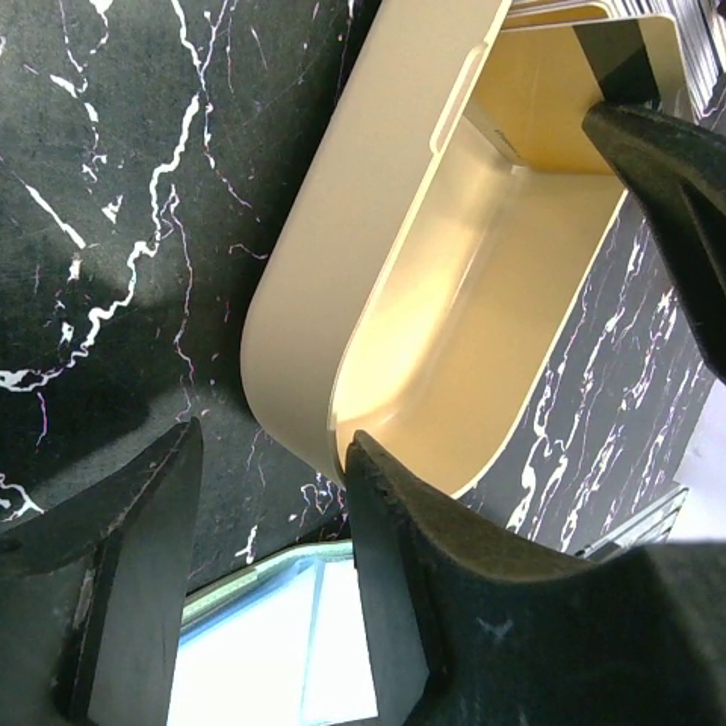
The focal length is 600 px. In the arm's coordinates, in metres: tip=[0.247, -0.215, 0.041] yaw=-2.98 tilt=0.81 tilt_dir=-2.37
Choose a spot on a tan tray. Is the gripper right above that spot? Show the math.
Tan tray: at (456, 210)
Going straight down, the gripper lands at: (208, 402)
Error right in the picture ~ 0.101 m
Error up in the picture ~ 0.042 m
Picture right, in the arm's axes = (cos(yaw), sin(yaw)) = (cos(-2.98), sin(-2.98)) = (-0.987, -0.161)
Picture up, in the arm's axes = (-sin(yaw), cos(yaw)) = (0.161, -0.987)
Move = error right * picture right + error up * picture up = 0.101 * (-0.987, -0.161) + 0.042 * (0.161, -0.987) = (-0.093, -0.058) m
Target = tip + move = (0.247, -0.215) + (-0.093, -0.058) = (0.154, -0.273) m
Distance to move = sqrt((-0.093)**2 + (-0.058)**2) = 0.110 m
Lined up (within 0.02 m)? 0.110 >= 0.02, so no
